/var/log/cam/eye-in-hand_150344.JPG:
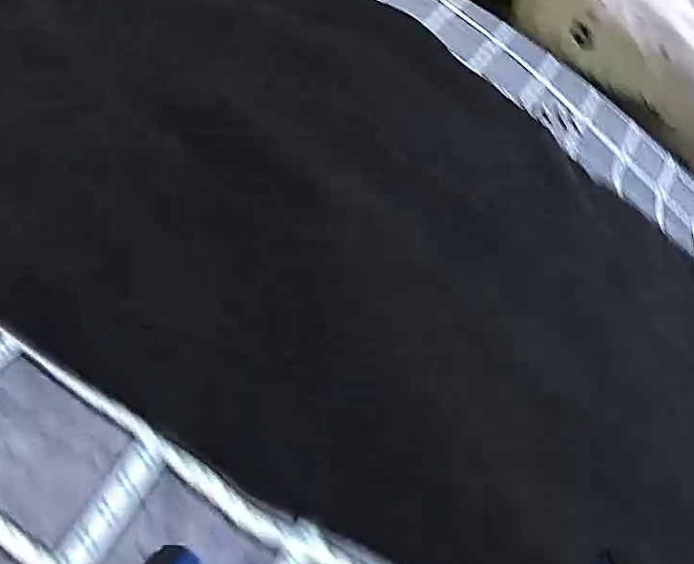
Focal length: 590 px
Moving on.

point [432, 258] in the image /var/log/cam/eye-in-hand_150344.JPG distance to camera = 18.1 cm
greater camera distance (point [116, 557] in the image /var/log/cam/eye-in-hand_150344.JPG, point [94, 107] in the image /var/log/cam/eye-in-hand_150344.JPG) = point [94, 107] in the image /var/log/cam/eye-in-hand_150344.JPG
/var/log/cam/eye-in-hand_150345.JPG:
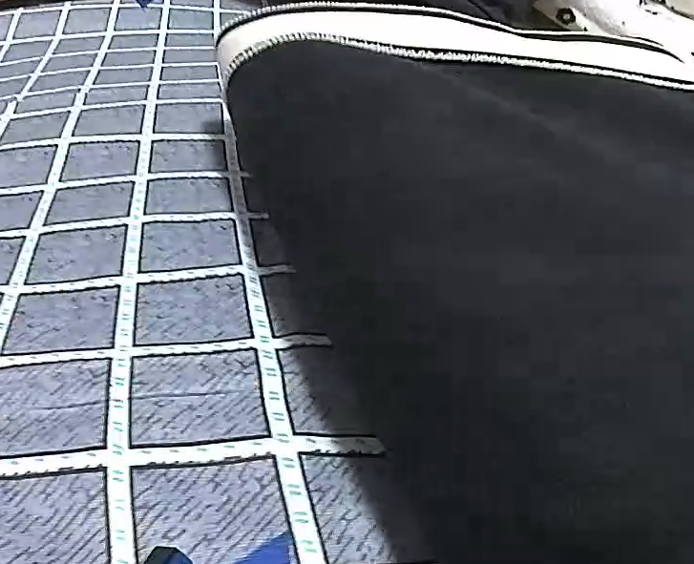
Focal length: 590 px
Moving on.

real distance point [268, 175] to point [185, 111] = 14.2 cm
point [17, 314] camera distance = 16.8 cm
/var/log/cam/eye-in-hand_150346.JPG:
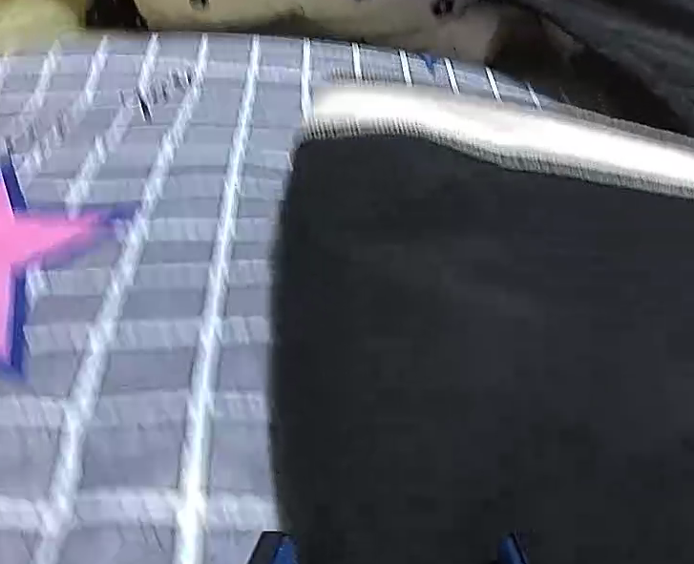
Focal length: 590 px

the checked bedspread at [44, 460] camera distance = 15.6 cm
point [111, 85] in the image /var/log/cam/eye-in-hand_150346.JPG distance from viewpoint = 41.8 cm
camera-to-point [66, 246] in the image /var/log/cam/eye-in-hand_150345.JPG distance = 19.9 cm
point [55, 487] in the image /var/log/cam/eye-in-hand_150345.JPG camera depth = 12.2 cm
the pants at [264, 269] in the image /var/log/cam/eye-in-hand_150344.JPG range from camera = 15.2 cm
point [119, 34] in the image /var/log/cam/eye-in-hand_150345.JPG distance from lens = 41.0 cm
